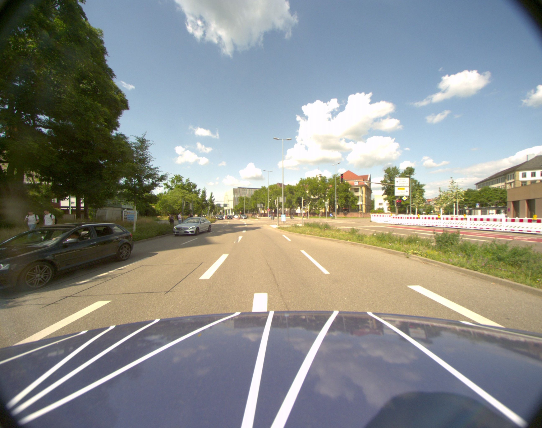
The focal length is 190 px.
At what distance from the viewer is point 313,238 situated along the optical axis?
37.6ft

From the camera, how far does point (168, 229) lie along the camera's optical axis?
1567 cm

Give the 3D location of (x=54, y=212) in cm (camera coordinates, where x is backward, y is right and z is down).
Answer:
(-2746, -3140, -53)

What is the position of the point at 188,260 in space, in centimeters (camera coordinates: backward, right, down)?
(-722, -319, 169)

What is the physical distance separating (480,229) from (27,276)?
967 inches

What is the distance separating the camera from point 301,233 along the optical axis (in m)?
13.7

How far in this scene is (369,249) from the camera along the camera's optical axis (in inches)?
304

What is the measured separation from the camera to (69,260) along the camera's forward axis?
16.3 feet

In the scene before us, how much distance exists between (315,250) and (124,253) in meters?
7.42

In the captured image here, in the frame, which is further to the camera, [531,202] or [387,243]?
[531,202]

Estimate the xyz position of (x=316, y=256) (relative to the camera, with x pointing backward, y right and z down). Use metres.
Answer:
(-7.22, 1.66, 1.51)

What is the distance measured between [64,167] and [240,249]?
537 inches

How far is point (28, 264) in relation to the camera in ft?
13.9

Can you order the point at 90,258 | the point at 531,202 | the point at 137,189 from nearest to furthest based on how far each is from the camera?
1. the point at 90,258
2. the point at 137,189
3. the point at 531,202

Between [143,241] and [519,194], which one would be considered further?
[519,194]

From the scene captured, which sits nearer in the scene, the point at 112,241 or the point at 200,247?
the point at 112,241

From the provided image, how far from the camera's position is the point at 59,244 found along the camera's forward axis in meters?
5.19

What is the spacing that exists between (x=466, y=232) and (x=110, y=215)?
3754 cm

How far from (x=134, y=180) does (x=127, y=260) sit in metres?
7.26

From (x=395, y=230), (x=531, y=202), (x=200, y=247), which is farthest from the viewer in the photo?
(x=531, y=202)

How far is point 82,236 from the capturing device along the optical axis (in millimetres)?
6556

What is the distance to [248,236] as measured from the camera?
571 inches

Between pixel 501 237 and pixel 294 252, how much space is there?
43.2 ft
